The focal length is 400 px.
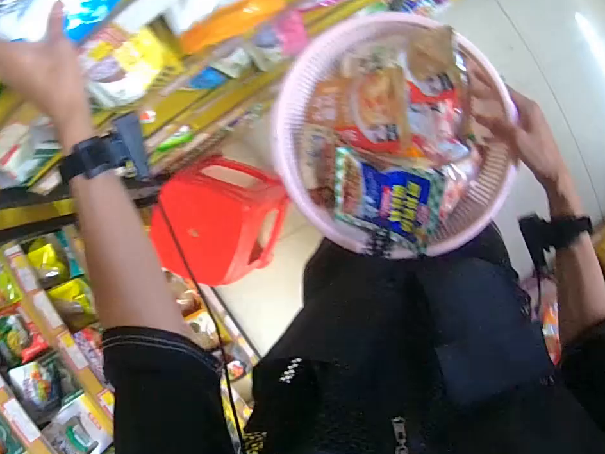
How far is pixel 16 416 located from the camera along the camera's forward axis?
49.7 centimetres

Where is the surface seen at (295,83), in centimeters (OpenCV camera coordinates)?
(-0.5, -18.7, 49.7)

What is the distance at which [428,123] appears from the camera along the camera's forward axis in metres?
0.46

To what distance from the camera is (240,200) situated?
101.5 centimetres

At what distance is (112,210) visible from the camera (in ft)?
1.10

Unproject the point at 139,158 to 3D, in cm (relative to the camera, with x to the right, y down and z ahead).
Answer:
(-16.8, -7.2, 38.1)

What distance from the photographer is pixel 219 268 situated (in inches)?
41.42

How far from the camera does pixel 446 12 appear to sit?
1167 millimetres

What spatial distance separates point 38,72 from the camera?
29.6 cm

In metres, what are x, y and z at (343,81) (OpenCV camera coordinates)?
(0.061, -0.196, 0.514)

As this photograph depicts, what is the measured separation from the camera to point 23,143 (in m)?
0.57

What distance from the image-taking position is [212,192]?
1.01 m
